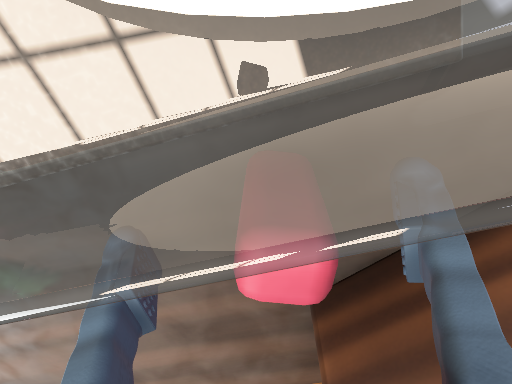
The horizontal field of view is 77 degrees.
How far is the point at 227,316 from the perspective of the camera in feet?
0.768

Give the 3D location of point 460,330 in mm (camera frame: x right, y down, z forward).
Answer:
(40, 27, 62)

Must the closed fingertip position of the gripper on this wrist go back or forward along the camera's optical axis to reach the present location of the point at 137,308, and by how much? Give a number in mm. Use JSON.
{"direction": "back", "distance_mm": 28}

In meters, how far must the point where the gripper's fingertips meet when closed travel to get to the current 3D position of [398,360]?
0.093

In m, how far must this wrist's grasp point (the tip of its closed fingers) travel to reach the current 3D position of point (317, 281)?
0.041

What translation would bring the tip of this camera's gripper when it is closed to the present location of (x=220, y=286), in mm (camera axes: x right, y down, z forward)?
(-29, 53, 86)

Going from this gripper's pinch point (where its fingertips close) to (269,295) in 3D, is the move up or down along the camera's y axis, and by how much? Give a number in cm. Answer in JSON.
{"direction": "down", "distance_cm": 2.1}

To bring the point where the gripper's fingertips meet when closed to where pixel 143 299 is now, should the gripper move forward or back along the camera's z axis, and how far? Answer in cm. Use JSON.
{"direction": "back", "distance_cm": 2.4}

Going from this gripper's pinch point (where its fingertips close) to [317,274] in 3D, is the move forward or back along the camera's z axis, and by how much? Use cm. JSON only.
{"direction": "back", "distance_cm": 3.6}

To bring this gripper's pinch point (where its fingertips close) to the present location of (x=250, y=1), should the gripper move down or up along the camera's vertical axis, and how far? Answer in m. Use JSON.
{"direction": "up", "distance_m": 0.076}

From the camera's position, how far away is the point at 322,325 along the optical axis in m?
0.194

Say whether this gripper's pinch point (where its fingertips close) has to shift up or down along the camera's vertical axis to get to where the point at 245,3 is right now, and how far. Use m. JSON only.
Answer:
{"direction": "up", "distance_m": 0.076}

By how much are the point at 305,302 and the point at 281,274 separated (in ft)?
0.049

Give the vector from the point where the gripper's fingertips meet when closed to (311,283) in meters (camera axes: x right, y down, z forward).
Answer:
(0.013, 0.016, -0.035)

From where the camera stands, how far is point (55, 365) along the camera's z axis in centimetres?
26.6

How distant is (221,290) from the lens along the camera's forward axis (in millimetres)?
223

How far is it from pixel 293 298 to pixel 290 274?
1.0 centimetres

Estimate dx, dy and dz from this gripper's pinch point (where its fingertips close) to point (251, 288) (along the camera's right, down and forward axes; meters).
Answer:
(-0.006, 0.019, -0.032)

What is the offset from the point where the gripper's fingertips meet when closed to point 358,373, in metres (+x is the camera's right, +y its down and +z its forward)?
(0.046, 0.077, 0.022)

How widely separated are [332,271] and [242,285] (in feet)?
0.097
